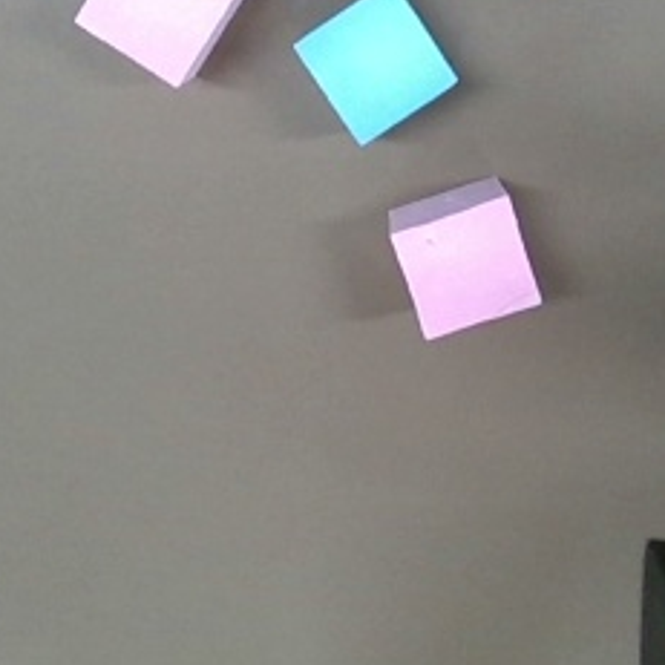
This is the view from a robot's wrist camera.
Is it left or right that the pink block at (462, 249) needs to move in order to be horizontally centred in the image?
a: right b: left
b: left
Is the pink block at (462, 249) narrower than 3 cm or not?
a: Yes b: No
b: No
